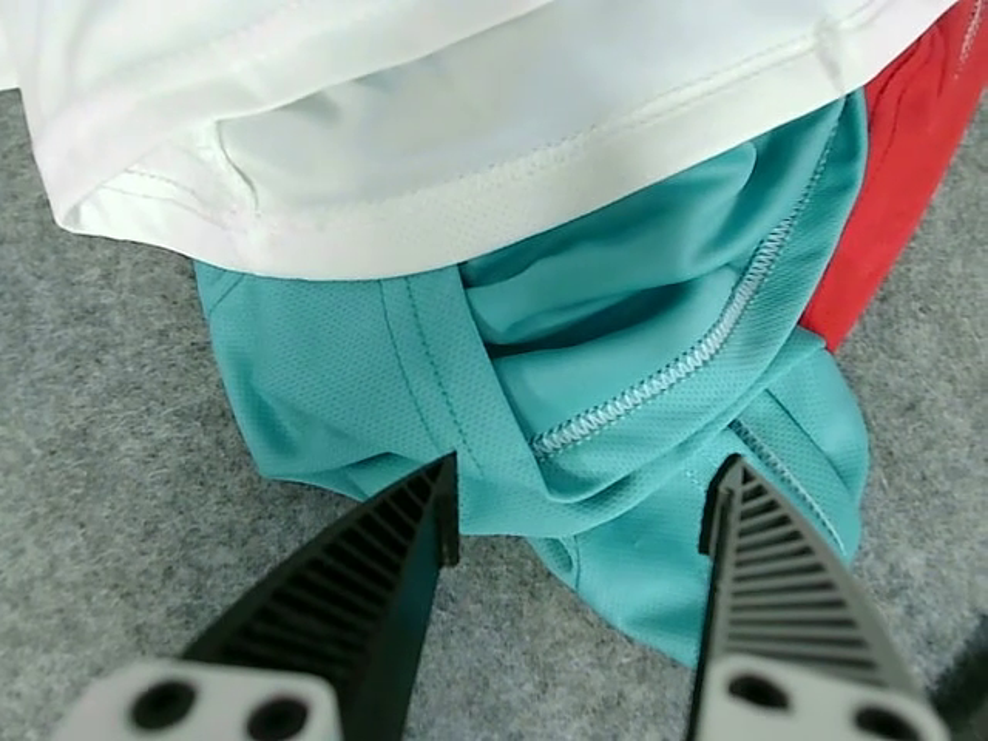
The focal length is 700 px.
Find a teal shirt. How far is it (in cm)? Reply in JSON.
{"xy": [618, 309], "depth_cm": 15.5}
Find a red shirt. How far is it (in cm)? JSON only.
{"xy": [911, 172], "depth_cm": 19.2}
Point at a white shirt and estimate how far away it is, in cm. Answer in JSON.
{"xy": [465, 108], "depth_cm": 13.7}
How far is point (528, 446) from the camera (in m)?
0.14
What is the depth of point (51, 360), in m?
0.17
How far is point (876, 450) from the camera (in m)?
0.20
